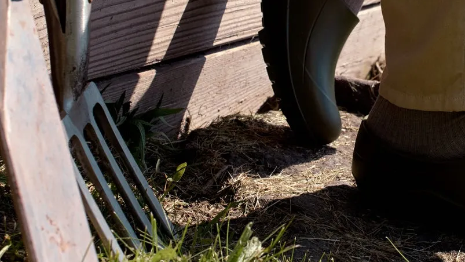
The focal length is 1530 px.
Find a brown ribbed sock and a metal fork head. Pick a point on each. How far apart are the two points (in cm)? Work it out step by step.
Brown ribbed sock: pixel (438, 130), depth ≈ 157.0 cm
Metal fork head: pixel (116, 175), depth ≈ 143.2 cm
Offset in the image plane ≈ 31.1 cm
Depth offset = 157.0 − 143.2 = 13.8 cm
Total distance = √(offset in the image plane² + depth offset²) = √(31.1² + 13.8²) = 34.0 cm
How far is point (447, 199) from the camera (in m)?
1.581
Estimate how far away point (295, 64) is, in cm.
174.5
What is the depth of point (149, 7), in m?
1.734
